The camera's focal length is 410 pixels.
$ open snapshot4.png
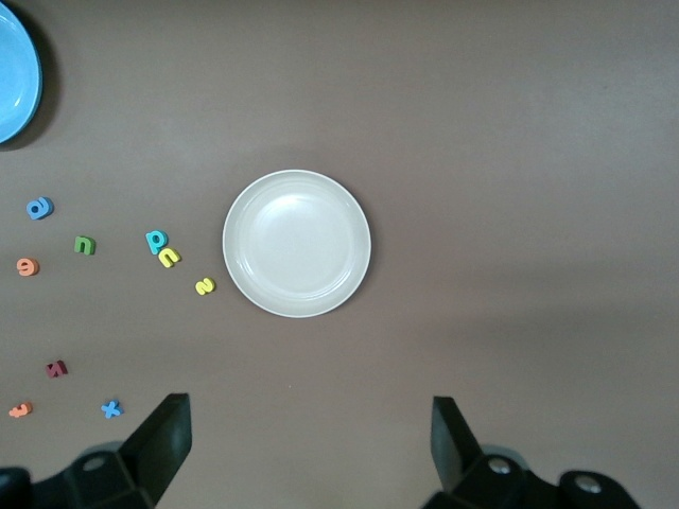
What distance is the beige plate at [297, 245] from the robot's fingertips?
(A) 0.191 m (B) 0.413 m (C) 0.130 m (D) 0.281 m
B
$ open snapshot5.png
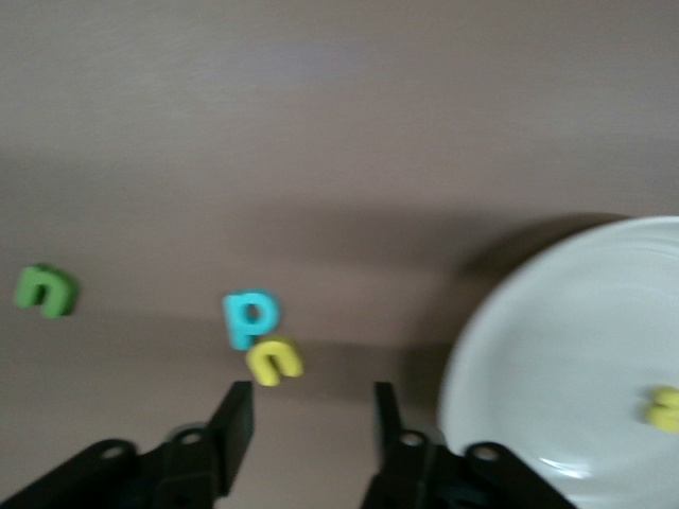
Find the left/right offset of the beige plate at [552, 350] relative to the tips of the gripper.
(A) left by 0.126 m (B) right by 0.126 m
B
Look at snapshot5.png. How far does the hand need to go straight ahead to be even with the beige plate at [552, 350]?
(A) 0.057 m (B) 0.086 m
A
